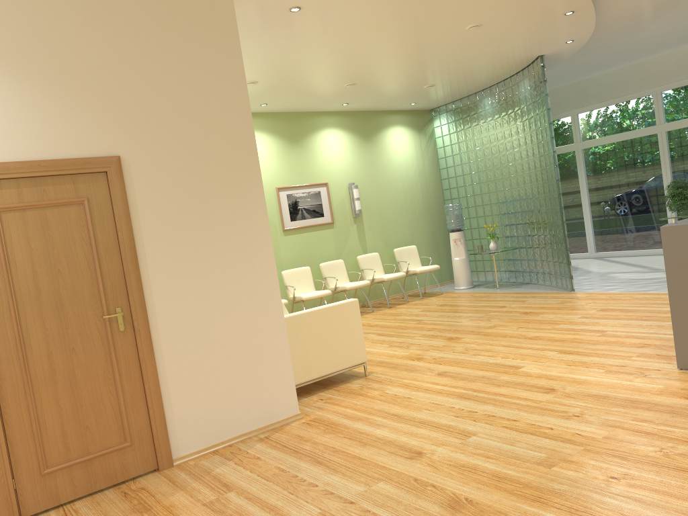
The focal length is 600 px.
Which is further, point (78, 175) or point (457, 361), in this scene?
point (457, 361)

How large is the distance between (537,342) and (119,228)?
4.05m

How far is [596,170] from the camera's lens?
11.7 m

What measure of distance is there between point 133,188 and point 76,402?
142 cm

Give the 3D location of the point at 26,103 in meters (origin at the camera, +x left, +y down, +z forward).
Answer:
(1.93, -0.94, 3.63)

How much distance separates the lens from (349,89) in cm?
856

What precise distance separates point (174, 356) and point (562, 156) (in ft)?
33.9

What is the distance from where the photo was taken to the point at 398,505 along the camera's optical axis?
302 cm

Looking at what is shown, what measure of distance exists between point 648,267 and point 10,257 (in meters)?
9.31

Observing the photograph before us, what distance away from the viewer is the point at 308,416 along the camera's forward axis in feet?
15.4

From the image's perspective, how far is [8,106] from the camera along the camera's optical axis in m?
3.57

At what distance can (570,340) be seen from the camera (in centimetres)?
580

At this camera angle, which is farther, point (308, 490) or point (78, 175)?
point (78, 175)

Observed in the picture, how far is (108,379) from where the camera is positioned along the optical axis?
3844 mm

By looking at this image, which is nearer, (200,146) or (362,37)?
(200,146)

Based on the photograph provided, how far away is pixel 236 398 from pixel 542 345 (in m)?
3.04

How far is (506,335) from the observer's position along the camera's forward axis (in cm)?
641

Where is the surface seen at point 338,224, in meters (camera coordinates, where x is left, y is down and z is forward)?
(0.08, -0.57, 10.01)

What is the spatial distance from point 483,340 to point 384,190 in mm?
4847

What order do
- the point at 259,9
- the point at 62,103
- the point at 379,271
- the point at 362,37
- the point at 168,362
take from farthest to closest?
1. the point at 379,271
2. the point at 362,37
3. the point at 259,9
4. the point at 168,362
5. the point at 62,103

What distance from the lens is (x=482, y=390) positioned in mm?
4679

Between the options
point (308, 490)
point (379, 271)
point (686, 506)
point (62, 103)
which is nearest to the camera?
point (686, 506)

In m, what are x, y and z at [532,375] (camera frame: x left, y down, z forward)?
(-1.54, 0.96, 4.86)
